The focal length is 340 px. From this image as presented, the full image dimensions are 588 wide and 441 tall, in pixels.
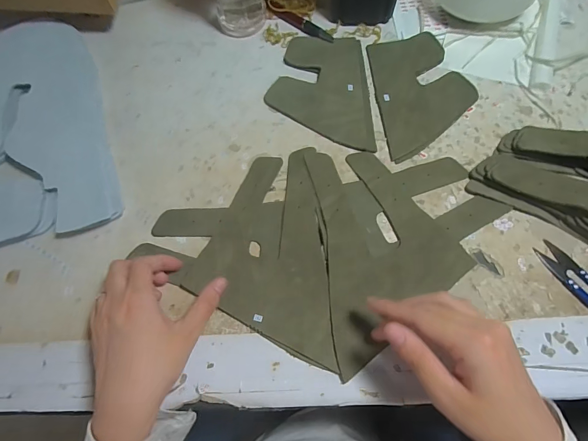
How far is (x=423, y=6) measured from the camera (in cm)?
43.0

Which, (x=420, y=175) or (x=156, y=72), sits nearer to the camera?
(x=420, y=175)

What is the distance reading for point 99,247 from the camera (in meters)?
0.337

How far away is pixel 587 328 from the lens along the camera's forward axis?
295 mm

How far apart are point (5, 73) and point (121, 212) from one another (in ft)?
0.753

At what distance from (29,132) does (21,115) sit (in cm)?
2.7

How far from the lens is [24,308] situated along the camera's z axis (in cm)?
32.1

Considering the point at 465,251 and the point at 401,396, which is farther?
the point at 465,251

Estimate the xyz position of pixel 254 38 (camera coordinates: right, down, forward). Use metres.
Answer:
(-0.049, -0.226, 0.425)

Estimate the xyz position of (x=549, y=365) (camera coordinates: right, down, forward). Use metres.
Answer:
(0.214, 0.122, 0.287)

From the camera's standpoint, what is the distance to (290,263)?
31.9 centimetres

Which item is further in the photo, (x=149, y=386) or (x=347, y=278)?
(x=347, y=278)

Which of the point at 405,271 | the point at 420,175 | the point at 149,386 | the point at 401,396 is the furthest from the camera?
the point at 420,175

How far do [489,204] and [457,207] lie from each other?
30mm

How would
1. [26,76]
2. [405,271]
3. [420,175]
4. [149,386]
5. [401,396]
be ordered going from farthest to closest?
[26,76] > [420,175] > [405,271] > [401,396] > [149,386]

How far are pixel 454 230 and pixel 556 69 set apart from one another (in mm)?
237

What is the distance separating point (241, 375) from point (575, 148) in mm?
376

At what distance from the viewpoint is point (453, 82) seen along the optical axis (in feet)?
1.264

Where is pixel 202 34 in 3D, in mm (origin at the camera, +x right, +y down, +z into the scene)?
(-116, -234, 432)

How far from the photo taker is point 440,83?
0.385 metres

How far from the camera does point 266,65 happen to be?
40.8 cm

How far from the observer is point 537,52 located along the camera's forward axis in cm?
39.2

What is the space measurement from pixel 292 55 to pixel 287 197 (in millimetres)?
185
